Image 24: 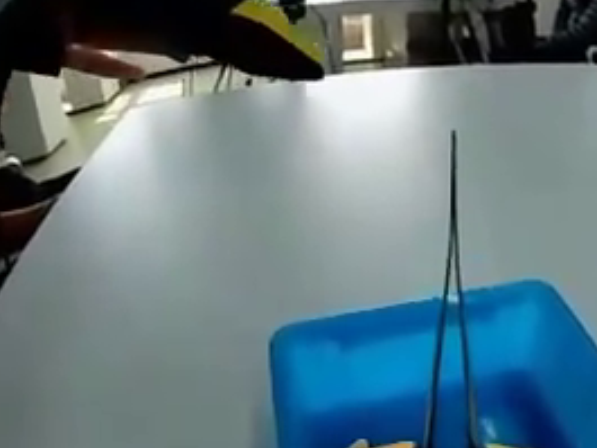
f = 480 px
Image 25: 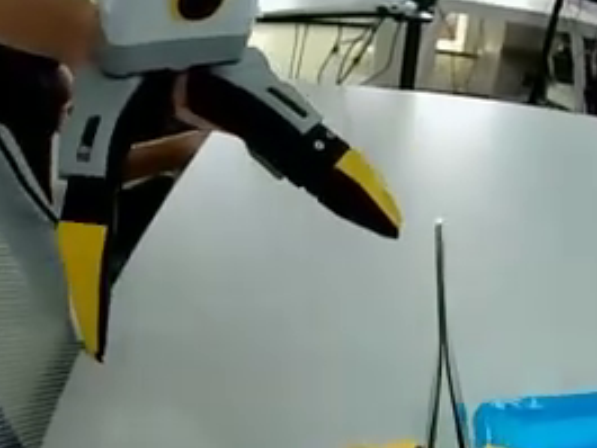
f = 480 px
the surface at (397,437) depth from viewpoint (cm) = 25
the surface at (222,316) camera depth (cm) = 34
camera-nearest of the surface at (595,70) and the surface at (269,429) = surface at (269,429)
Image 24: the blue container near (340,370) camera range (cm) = 19
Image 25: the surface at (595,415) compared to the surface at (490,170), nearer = surface at (595,415)
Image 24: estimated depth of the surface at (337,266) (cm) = 31
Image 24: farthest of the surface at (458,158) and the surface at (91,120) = surface at (91,120)
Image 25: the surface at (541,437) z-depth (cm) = 21
